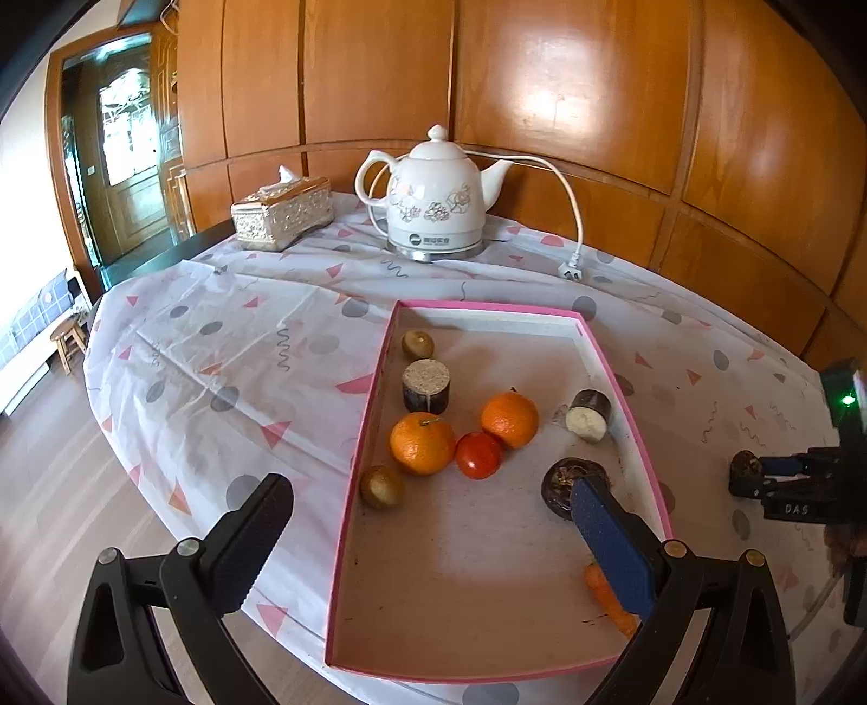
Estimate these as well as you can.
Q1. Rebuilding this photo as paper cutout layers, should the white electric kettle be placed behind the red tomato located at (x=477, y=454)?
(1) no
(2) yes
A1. (2) yes

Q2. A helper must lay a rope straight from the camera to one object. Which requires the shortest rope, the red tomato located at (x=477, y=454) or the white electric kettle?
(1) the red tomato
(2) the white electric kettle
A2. (1) the red tomato

